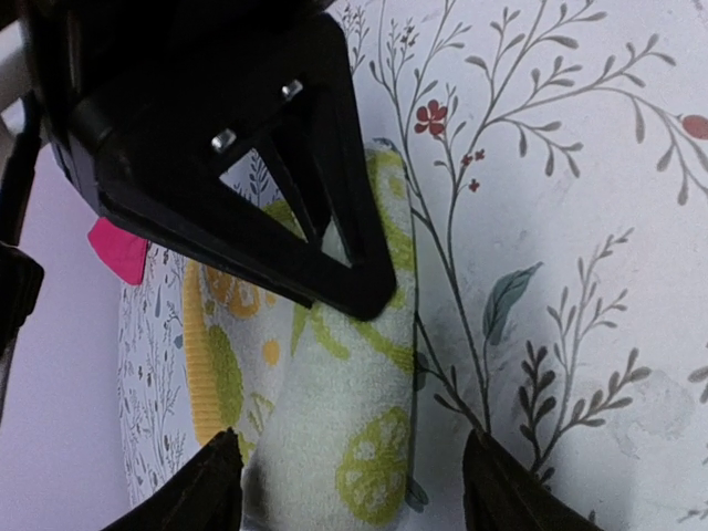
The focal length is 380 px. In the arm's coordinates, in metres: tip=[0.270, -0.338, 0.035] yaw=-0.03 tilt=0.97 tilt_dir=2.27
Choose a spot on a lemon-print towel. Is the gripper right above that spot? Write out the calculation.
Lemon-print towel: pixel (311, 384)
Spot straight below the gripper: (352, 451)
Error right in the image ≈ -0.008 m
Error up in the image ≈ 0.019 m
Image right, in the arm's axes = (cos(yaw), sin(yaw)) = (cos(-0.03), sin(-0.03)) = (1.000, -0.030)
Image up, in the arm's axes = (-sin(yaw), cos(yaw)) = (0.030, 1.000)
Move = error right · image right + error up · image up = -0.008 · (1.000, -0.030) + 0.019 · (0.030, 1.000) = (-0.007, 0.019) m
Target = tip + move = (0.270, -0.338) + (-0.007, 0.019) = (0.263, -0.319) m
Distance to move = √((-0.007)² + 0.019²) = 0.02025 m
Lined up (within 0.02 m)? 0.02025 ≥ 0.02, so no
